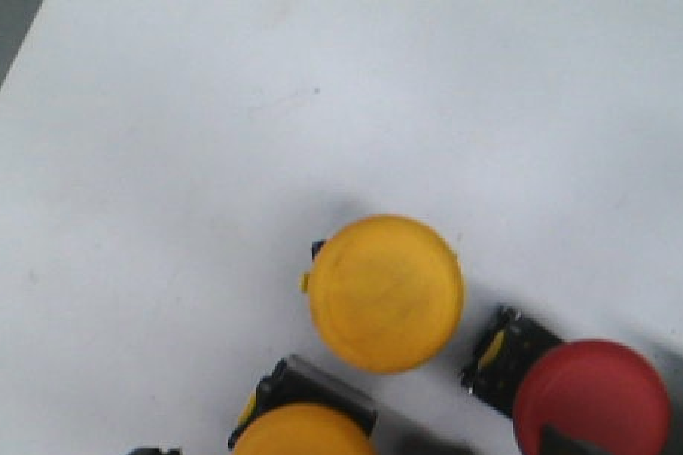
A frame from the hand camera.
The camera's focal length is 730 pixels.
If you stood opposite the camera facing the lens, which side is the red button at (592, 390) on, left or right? left
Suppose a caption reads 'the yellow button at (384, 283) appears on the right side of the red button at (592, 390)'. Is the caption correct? no
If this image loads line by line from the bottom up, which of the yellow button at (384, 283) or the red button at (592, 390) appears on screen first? the red button
